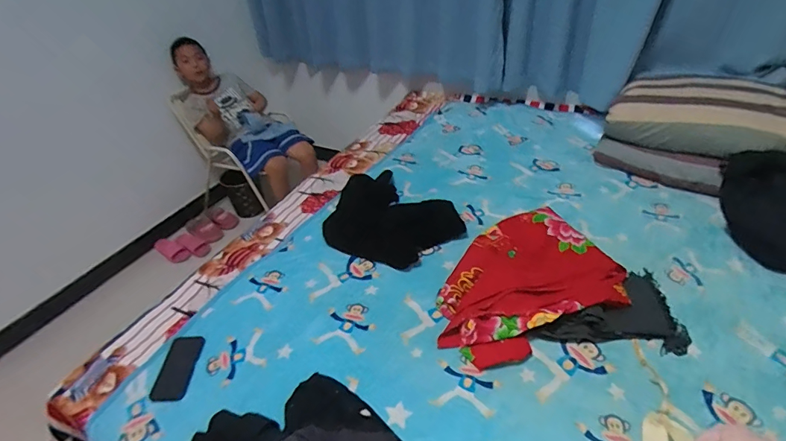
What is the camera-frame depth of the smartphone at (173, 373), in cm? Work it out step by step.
Edges: (192, 336), (164, 401)
Real span across the view ~ 17.3 cm
Span in the image = sqrt((192 - 164)**2 + (401 - 336)**2) = 71 px
Focal length ~ 420 px
Depth = focal length * real span / span in the image = 420 * 17.3 / 71 = 102.3 cm
